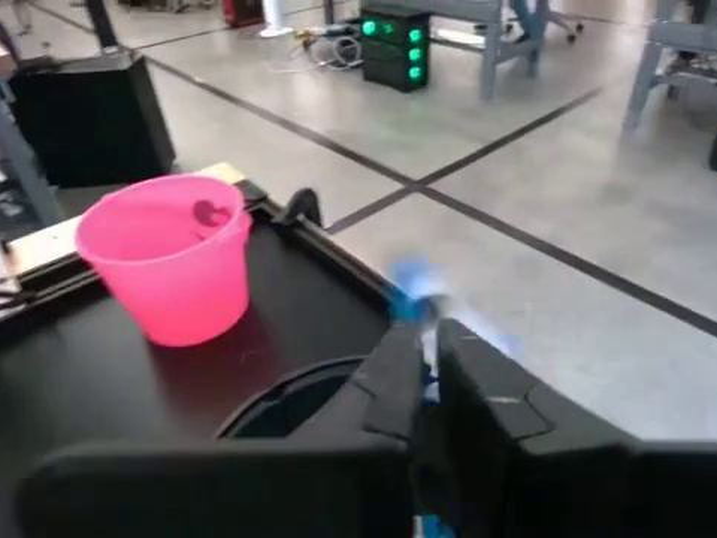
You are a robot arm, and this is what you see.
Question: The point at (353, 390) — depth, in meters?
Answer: 0.072 metres

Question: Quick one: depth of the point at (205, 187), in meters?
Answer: 0.505 metres

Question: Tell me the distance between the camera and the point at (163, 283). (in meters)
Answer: 0.413 metres

